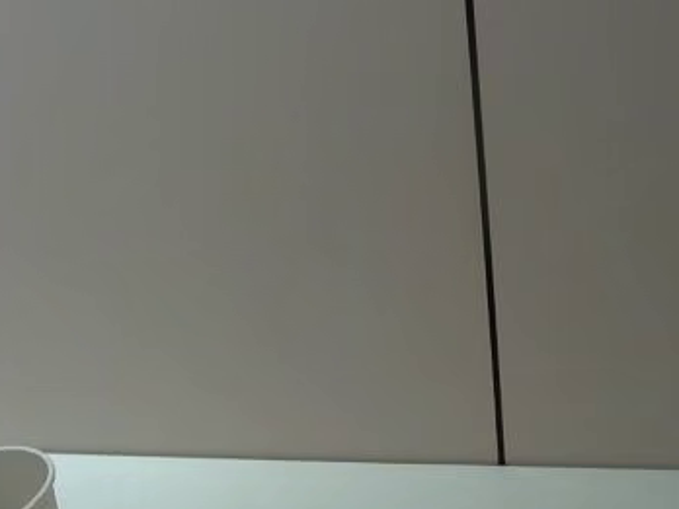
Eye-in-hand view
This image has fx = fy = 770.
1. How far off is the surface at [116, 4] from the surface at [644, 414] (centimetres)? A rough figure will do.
40
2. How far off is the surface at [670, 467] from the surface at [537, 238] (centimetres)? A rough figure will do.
17
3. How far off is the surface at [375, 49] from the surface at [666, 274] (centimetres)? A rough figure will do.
20
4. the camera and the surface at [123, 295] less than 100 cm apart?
Yes.
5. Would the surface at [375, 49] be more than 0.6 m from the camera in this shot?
No.
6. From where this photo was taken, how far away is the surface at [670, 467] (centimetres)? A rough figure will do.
47
